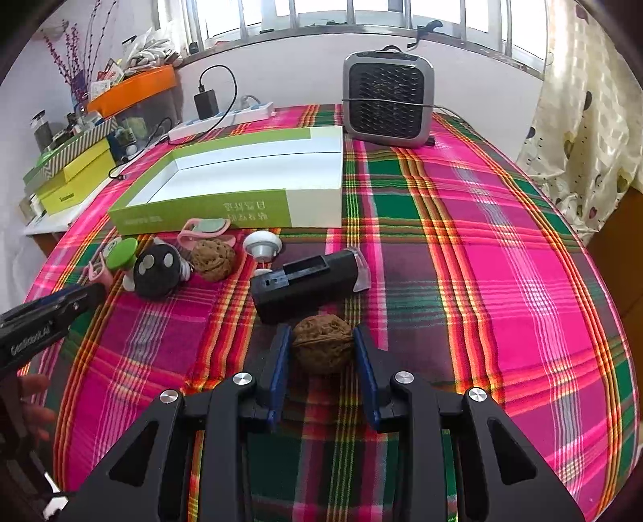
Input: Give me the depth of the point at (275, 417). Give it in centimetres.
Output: It's about 6.6 centimetres away.
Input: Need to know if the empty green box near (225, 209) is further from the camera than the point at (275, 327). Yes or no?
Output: Yes
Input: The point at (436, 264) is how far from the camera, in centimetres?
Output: Roughly 15.7 centimetres from the viewpoint.
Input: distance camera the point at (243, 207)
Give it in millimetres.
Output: It's roughly 174 millimetres from the lens.
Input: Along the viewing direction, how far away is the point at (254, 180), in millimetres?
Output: 244 millimetres or so.
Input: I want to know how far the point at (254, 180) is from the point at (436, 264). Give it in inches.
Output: It's about 7.7 inches.
